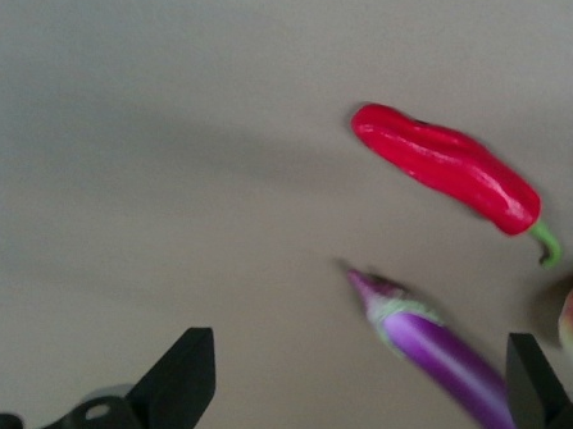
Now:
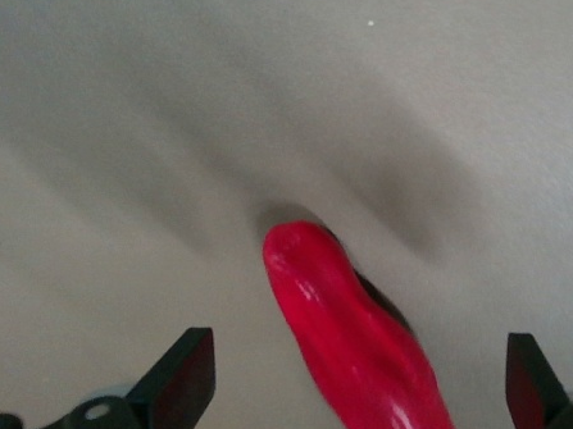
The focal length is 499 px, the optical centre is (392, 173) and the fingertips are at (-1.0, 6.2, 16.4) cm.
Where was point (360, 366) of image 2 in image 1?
[440, 156]
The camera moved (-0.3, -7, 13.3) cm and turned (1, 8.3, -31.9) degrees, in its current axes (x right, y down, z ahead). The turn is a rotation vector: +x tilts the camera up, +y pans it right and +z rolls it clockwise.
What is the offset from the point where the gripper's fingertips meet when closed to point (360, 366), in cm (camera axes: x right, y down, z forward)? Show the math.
In image 1: (440, 156)
Lens distortion: small
Without the rotation = (440, 156) rotated by (-1, -8.3, 31.9) degrees = (371, 173)
Shift in y = 173 − 366 = -193 px
Pixels from centre = 173 − 173 = 0 px
Depth = (focal length × move down − pixels from centre × move ahead) / shift = (499 × (-7) − 0 × 13.3) / (-193) = (-3493 − 0) / (-193) = -3493 / (-193) = 18.1 cm
Right of the camera = (x − centre x) × depth / focal length = (360 − 392) × 18.1 / 499 = -1.2 cm
Down from the camera = (y − centre y) × depth / focal length = (366 − 173) × 18.1 / 499 = 7.0 cm
From the fingertips = (right, down, depth) − fingertips = (-1.2, 7.0, 18.1) − (-1.0, 6.2, 16.4) = (-0.2, 0.8, 1.7) cm
Between the fingers? no
